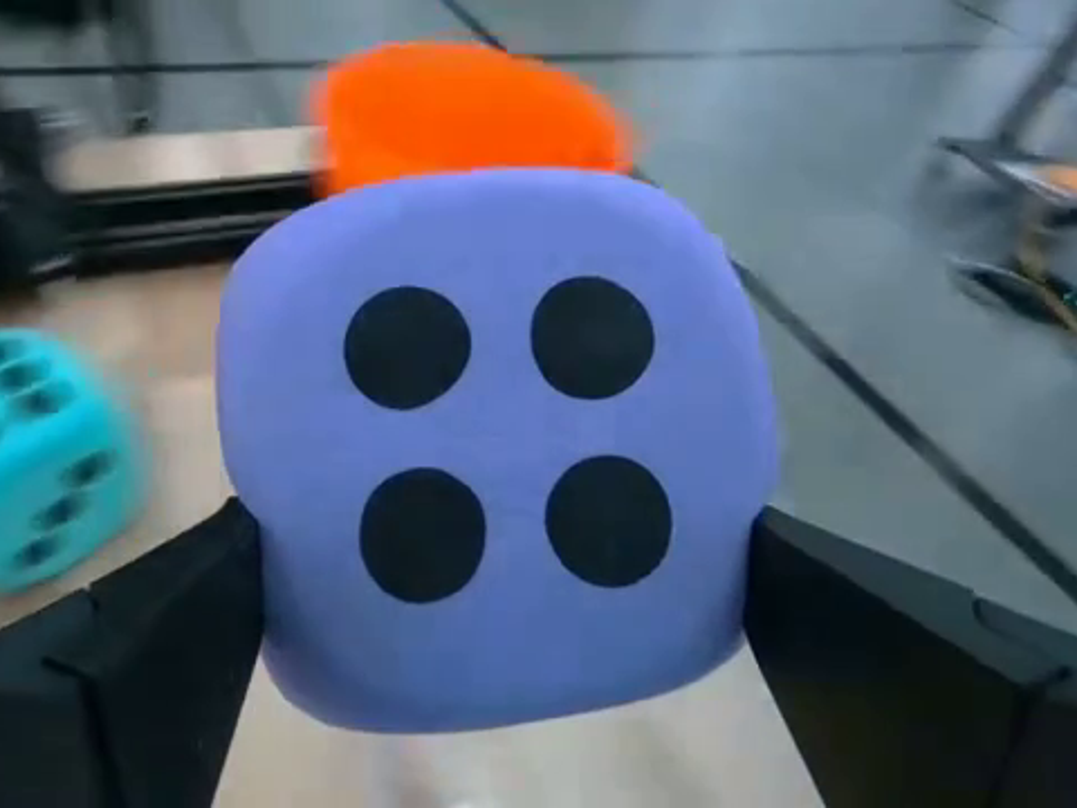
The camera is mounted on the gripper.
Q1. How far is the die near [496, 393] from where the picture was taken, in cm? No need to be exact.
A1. 10 cm

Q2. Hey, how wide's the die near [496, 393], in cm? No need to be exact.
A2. 7 cm

